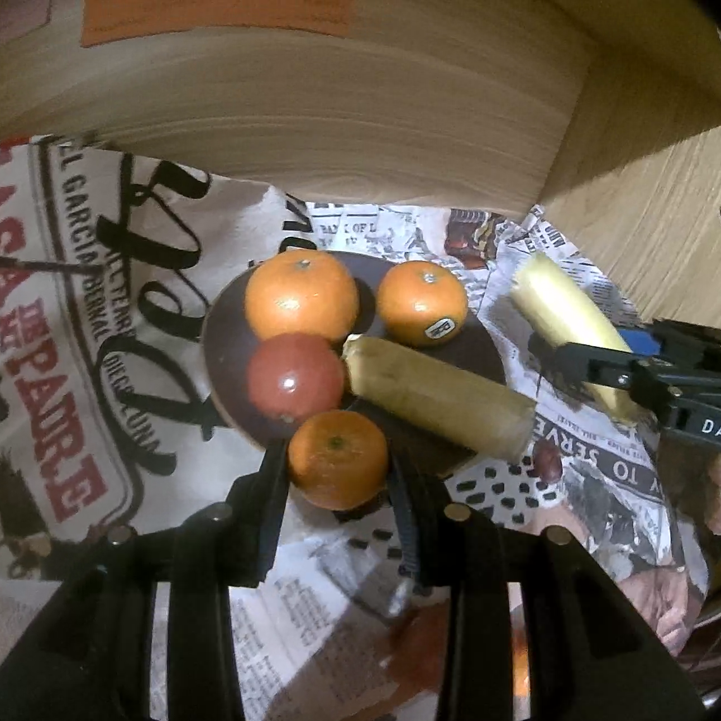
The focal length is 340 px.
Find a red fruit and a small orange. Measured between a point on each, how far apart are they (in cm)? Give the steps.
Red fruit: pixel (294, 373), depth ~ 14.8 cm
Small orange: pixel (338, 454), depth ~ 10.2 cm
Difference in the image plane ~ 3.0 cm
Depth difference = 14.8 - 10.2 = 4.6 cm
Distance = sqrt(difference in the image plane**2 + depth difference**2) = sqrt(3.0**2 + 4.6**2) = 5.5 cm
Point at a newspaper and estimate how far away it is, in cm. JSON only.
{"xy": [55, 411], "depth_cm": 15.3}
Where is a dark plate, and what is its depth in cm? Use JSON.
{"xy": [229, 340], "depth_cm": 19.5}
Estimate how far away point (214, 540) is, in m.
0.066
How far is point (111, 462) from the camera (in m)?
0.147
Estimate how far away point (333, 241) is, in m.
0.312
